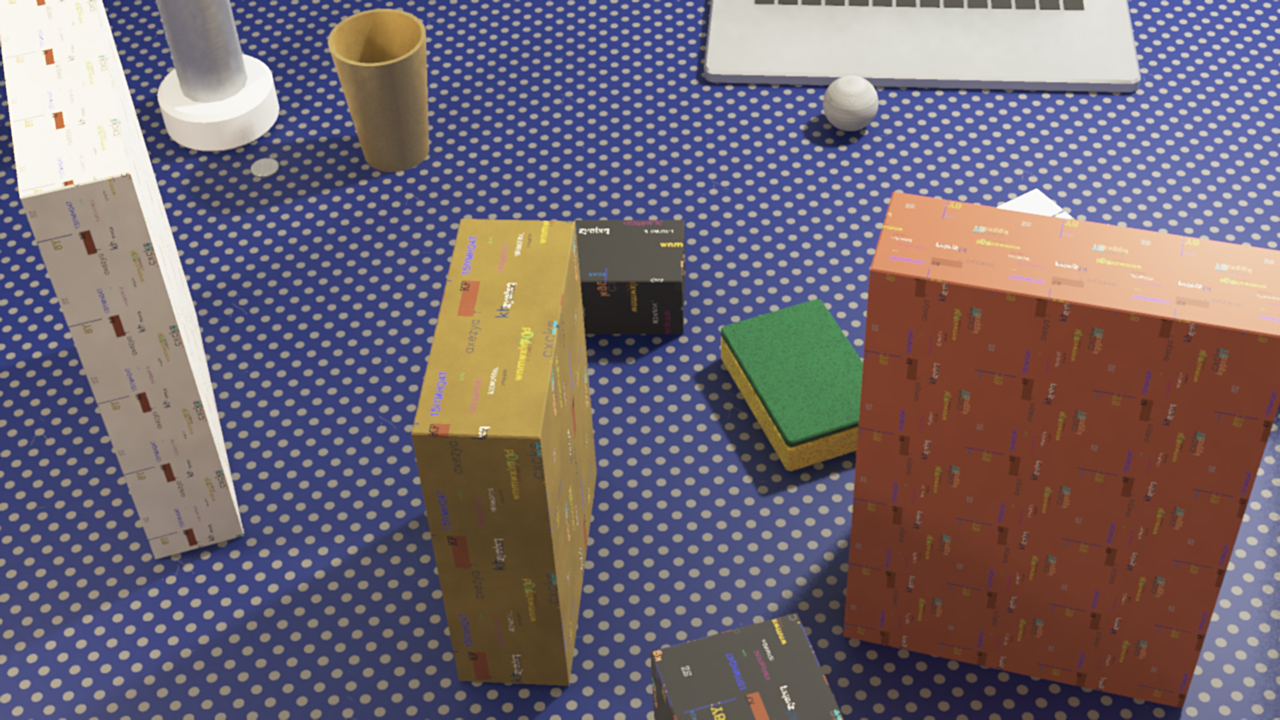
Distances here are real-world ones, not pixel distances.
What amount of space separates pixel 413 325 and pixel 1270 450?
561 millimetres

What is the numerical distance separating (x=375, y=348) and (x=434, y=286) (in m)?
0.07

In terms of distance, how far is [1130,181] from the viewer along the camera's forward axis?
128.4cm

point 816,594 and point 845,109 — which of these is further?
point 845,109

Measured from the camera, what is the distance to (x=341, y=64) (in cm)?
125.4

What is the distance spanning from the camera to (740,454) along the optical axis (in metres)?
1.11

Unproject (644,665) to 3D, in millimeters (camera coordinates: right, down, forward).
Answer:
(3, 173, 1005)

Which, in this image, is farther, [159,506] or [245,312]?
[245,312]

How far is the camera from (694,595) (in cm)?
103.8

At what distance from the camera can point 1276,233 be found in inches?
48.78

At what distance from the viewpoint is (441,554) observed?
92.0 cm

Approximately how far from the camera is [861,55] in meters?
1.39

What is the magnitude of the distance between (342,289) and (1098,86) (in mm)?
592

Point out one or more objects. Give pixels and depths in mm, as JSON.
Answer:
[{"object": "box", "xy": [1056, 441], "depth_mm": 854}]

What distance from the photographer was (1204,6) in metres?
1.43

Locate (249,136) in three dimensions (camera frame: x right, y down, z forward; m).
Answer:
(-0.297, -0.170, 1.347)

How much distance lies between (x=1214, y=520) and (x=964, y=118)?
54.9 centimetres
